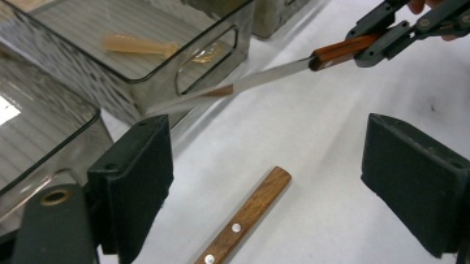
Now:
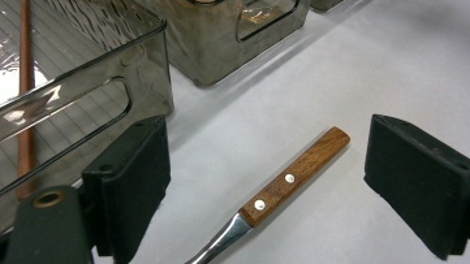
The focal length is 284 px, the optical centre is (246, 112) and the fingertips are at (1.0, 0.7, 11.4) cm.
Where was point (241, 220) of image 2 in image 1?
out of view
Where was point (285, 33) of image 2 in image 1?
[230, 69]
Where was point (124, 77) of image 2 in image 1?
[68, 168]
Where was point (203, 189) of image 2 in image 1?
[159, 248]
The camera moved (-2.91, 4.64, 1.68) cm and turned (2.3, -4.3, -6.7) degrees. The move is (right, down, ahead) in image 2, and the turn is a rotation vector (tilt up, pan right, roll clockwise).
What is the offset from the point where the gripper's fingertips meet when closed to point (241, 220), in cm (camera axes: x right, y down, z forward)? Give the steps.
Same point in image 1: out of view, so can't triangulate
Depth ≈ 15.9 cm
Right of the camera = (x - centre x) · depth / focal length = (241 - 246) · 15.9 / 284 = -0.3 cm
Down from the camera = (y - centre y) · depth / focal length = (220 - 112) · 15.9 / 284 = 6.0 cm
From the fingertips = (right, down, depth) - fingertips = (-0.3, 6.0, 15.9) - (1.0, 0.7, 11.4) = (-1.3, 5.3, 4.5) cm
If I closed now, would that point be between the fingertips? no
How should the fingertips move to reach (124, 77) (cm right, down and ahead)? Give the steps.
Same point in image 1: (68, 168)
Lens distortion: small
Without the rotation = (68, 168) rotated by (-2.3, 4.3, 6.7) degrees = (90, 158)
Shift in y = 158 - 77 = 81 px
Pixels from centre = 158 - 112 = 46 px
Depth = (focal length · move down - pixels from centre · move ahead) / shift = (284 · 4.64 - 46 · 1.68) / 81 = (1317.76 - 77.28) / 81 = 1240.48 / 81 = 15.3 cm
Right of the camera = (x - centre x) · depth / focal length = (124 - 246) · 15.3 / 284 = -6.6 cm
Down from the camera = (y - centre y) · depth / focal length = (77 - 112) · 15.3 / 284 = -1.9 cm
From the fingertips = (right, down, depth) - fingertips = (-6.6, -1.9, 15.3) - (1.0, 0.7, 11.4) = (-7.6, -2.6, 3.9) cm
If I closed now, would that point be between the fingertips? no
